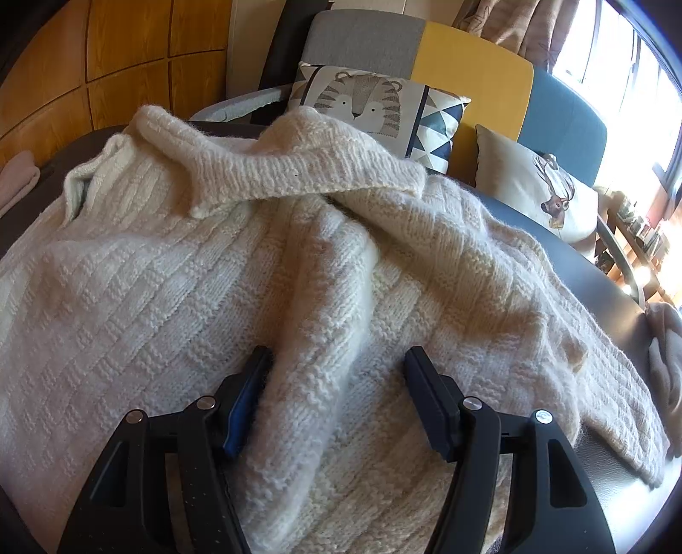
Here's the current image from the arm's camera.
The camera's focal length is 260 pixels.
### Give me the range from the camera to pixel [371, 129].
23.3 inches

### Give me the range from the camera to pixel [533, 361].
4.1 inches

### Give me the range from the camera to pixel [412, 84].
21.1 inches

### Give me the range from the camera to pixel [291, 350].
4.0 inches

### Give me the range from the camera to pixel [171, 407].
3.4 inches

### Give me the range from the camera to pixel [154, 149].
6.6 inches

